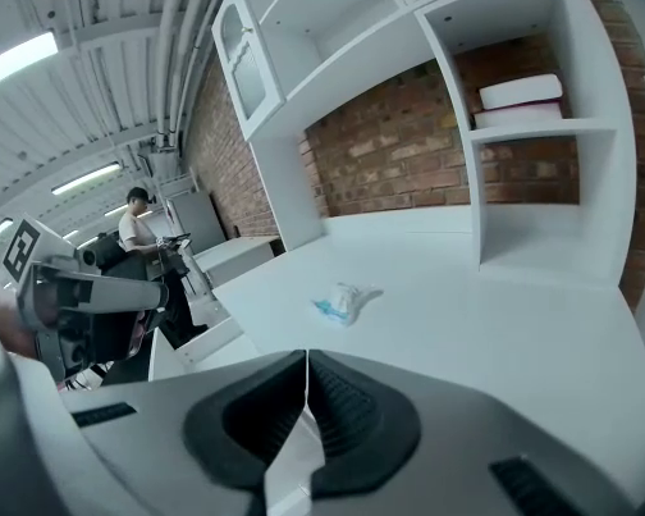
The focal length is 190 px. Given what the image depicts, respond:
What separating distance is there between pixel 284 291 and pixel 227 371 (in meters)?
0.435

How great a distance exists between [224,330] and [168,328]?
0.454m

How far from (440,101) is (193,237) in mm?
2759

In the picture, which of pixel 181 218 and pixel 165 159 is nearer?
pixel 181 218

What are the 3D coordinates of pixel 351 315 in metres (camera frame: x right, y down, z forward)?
(0.049, 0.098, 0.324)

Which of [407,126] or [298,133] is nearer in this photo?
[407,126]

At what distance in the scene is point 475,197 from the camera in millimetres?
290

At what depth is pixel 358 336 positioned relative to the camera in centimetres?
28.8

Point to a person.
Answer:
(137,223)

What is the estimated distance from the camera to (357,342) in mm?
276

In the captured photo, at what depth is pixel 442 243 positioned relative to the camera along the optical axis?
49.4 cm

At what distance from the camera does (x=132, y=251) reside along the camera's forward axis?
86.3 cm

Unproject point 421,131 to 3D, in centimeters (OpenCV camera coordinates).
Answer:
(32.4, -40.3, 53.0)

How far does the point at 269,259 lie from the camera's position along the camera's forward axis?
1.406 meters

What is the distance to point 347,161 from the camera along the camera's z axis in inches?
30.88

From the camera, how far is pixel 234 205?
194.6 centimetres

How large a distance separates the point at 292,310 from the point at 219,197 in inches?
93.50
